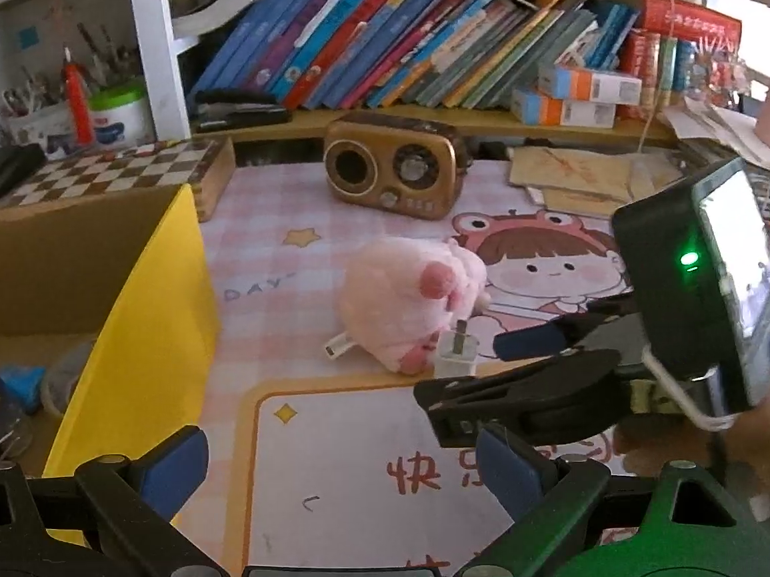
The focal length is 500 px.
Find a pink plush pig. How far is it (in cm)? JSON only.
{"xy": [407, 289], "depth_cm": 28.8}
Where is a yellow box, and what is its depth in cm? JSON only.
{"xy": [14, 289], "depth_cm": 33.6}
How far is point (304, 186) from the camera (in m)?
0.55
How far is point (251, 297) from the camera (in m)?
0.40
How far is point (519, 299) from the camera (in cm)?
38.0
